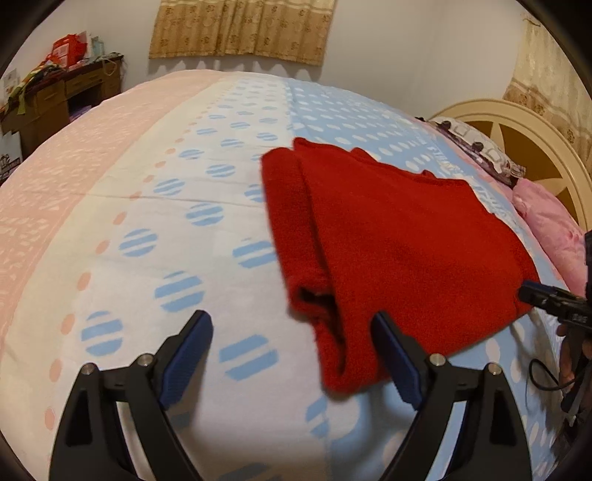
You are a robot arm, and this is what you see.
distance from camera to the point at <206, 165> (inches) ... 9
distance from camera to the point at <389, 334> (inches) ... 3
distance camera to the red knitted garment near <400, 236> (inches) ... 6
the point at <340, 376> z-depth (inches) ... 4
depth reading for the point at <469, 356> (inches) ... 5
